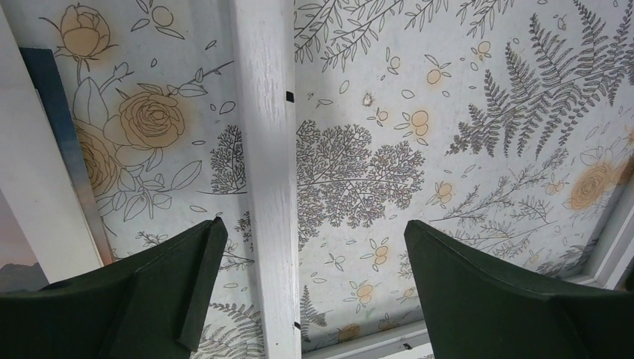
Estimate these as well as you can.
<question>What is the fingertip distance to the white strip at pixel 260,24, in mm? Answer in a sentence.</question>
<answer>The separation between the fingertips and the white strip at pixel 260,24 measures 87 millimeters.</answer>
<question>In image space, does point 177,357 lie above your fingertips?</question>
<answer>No.</answer>
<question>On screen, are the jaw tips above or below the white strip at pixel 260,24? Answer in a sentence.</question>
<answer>The jaw tips appear below the white strip at pixel 260,24 in the image.</answer>
